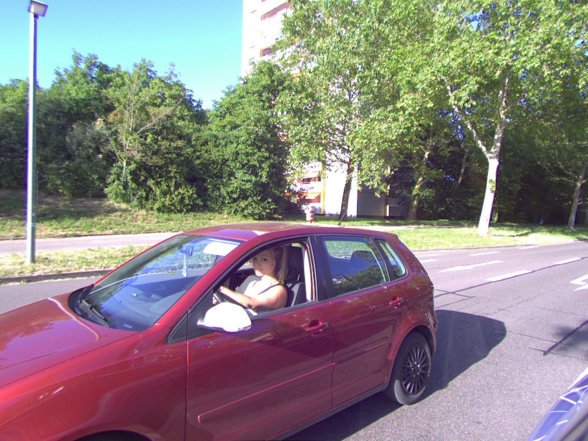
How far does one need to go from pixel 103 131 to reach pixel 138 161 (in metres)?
3.02

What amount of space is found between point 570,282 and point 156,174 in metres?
18.3

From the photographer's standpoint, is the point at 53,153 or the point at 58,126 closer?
the point at 53,153

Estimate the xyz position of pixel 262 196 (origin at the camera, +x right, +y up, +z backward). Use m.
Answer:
(-2.01, 1.47, -23.19)

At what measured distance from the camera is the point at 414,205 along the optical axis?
1428 inches

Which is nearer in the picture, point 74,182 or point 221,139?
point 74,182

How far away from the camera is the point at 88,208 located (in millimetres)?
17295

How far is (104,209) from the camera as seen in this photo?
1760 centimetres

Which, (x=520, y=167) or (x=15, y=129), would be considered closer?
(x=15, y=129)

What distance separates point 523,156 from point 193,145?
126 feet

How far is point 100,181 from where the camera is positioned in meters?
19.0

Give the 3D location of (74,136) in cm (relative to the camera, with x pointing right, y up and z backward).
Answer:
(-1192, 438, -1922)

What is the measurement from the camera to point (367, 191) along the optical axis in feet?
153

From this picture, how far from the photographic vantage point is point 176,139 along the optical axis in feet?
64.9

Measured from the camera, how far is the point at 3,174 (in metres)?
17.0

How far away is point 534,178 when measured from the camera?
50650 mm

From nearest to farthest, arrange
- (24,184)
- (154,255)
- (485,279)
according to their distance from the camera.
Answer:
(154,255) < (485,279) < (24,184)

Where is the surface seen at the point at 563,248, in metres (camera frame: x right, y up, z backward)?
(13.44, -1.34, -18.89)

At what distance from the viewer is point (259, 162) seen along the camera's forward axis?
2276cm

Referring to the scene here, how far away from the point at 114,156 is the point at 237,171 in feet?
22.8

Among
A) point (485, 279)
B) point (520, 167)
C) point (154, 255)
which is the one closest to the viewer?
point (154, 255)

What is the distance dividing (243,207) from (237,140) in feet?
14.1

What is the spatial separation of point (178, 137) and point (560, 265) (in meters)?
20.4
